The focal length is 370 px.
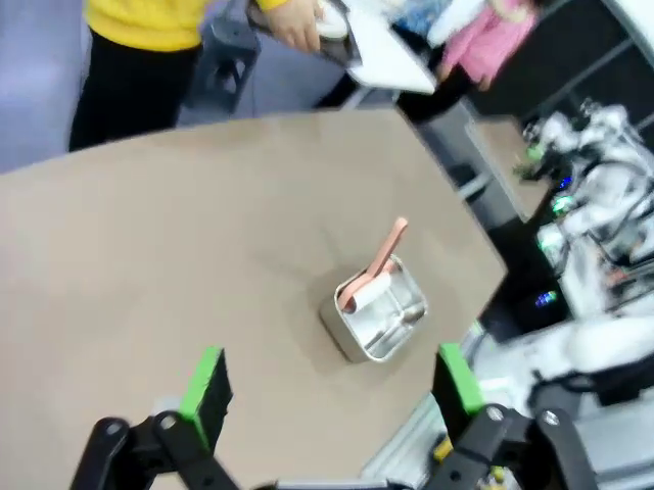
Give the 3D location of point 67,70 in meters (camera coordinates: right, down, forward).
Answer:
(-1.223, -0.853, 1.309)

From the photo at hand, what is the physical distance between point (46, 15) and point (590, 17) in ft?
14.261

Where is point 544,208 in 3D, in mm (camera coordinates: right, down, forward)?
(1398, -269, 2086)

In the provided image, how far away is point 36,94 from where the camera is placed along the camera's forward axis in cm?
118.4

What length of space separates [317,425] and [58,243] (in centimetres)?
41.5

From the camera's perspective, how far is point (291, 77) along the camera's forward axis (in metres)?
2.296

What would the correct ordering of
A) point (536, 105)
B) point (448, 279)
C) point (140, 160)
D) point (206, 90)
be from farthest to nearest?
point (536, 105) → point (206, 90) → point (448, 279) → point (140, 160)

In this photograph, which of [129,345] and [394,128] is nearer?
[129,345]

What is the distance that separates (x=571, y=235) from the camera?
5.350 ft

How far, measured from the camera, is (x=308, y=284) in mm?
573

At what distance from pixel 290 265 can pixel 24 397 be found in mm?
419

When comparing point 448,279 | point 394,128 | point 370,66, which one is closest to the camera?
point 448,279

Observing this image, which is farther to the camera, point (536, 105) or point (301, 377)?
point (536, 105)

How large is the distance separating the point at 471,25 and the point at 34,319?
1.963 metres

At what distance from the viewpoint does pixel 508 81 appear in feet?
11.185

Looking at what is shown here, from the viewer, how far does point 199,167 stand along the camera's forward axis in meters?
0.549

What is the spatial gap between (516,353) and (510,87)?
3.623 m

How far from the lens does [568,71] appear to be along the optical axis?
287.9 cm

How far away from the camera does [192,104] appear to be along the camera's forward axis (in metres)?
1.657

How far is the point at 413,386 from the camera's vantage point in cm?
60.2

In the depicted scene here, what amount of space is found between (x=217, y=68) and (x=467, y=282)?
151.3 centimetres

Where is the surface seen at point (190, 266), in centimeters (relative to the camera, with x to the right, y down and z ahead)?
(-18.0, 2.2, 47.3)

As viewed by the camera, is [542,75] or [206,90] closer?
[206,90]
